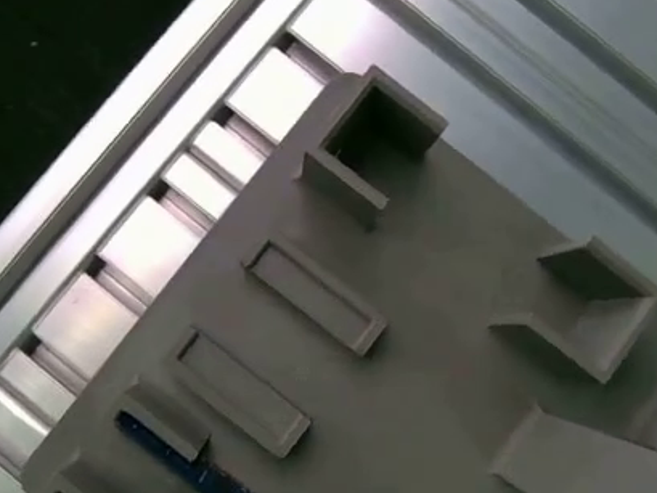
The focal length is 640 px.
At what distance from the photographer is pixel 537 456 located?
221mm

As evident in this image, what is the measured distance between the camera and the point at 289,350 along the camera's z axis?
0.793 feet

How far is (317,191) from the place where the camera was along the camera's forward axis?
0.25 m

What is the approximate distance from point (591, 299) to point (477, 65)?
0.10 m

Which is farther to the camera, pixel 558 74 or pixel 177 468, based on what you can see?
pixel 558 74

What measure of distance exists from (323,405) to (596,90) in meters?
0.17

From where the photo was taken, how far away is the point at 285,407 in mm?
230

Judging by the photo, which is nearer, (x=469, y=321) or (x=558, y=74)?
(x=469, y=321)

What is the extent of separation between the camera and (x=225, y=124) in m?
0.27

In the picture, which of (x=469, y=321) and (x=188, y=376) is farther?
(x=469, y=321)

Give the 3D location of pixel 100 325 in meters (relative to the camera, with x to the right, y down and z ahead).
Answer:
(-0.089, 0.031, 0.244)

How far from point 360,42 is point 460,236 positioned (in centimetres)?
8.8

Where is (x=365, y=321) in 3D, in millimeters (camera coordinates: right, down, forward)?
(13, 28, 235)

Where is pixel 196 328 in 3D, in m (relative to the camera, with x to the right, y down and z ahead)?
(-0.049, 0.031, 0.236)

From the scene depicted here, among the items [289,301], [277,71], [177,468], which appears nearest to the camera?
[177,468]

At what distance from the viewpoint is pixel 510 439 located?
244 mm

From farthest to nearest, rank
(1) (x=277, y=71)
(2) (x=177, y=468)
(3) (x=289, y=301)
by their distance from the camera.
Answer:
1. (1) (x=277, y=71)
2. (3) (x=289, y=301)
3. (2) (x=177, y=468)

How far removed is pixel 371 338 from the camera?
0.766 feet

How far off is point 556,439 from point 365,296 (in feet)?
0.28

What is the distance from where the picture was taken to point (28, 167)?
103.6 cm

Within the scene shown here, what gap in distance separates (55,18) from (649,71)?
104.1 centimetres

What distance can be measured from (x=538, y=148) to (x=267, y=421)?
0.15 meters

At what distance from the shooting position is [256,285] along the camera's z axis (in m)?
0.24
